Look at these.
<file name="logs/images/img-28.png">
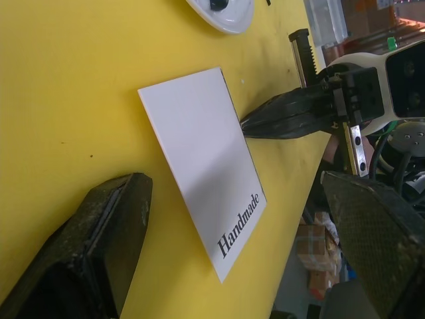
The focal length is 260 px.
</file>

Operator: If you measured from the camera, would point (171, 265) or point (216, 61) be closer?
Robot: point (171, 265)
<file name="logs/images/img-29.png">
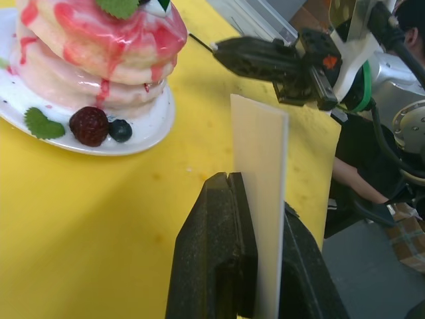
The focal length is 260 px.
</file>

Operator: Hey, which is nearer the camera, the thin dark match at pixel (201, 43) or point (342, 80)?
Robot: point (342, 80)
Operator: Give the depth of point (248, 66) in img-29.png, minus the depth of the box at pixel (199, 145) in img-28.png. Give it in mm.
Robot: 106 mm
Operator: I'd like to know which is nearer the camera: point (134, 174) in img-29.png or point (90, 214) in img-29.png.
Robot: point (90, 214) in img-29.png
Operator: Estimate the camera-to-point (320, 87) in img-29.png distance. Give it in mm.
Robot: 191 mm
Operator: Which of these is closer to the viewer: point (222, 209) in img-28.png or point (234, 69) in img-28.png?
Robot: point (222, 209) in img-28.png
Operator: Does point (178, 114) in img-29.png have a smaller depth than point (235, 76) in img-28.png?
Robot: nope
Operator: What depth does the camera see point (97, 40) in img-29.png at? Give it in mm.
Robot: 103 mm
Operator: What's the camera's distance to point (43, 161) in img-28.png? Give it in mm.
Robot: 73 mm
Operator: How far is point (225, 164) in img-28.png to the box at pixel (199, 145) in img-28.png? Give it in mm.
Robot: 22 mm
